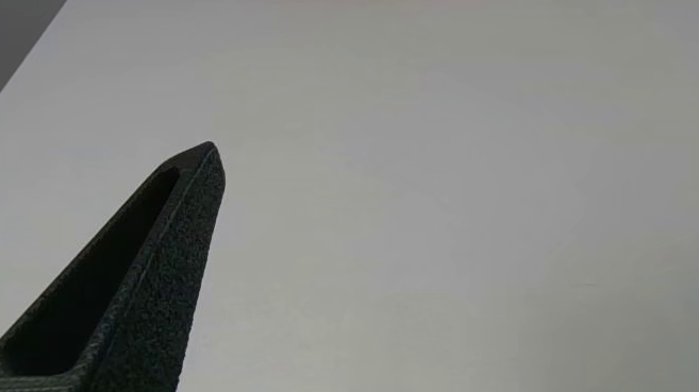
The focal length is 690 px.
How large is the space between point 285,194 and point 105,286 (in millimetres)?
235

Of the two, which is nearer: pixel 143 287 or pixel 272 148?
pixel 143 287

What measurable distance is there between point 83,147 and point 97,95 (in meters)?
0.05

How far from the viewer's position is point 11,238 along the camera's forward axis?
1.143ft

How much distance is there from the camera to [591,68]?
0.34 meters

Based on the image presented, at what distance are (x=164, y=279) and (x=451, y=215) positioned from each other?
208mm

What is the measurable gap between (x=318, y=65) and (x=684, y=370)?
0.839 ft

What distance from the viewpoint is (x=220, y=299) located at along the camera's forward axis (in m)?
0.29

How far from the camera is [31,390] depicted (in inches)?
3.03

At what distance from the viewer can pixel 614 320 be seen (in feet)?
0.79

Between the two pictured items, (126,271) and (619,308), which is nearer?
(126,271)

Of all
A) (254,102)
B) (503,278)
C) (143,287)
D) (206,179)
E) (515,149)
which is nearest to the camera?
(143,287)

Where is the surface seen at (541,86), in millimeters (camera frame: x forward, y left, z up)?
(341, -98, 56)

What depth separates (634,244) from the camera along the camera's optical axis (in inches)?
10.28

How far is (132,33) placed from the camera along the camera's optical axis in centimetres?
46.7

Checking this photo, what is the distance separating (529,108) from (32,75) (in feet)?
1.02

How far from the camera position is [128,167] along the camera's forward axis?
1.205 feet

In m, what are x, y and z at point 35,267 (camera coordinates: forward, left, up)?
(0.331, 0.140, -0.032)

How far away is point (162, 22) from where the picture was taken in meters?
0.47

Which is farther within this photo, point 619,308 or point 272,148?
point 272,148

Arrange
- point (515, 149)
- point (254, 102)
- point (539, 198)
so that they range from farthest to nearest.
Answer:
point (254, 102) > point (515, 149) > point (539, 198)

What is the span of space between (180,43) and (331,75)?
116mm

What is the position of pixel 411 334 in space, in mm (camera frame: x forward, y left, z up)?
(258, -24, -52)
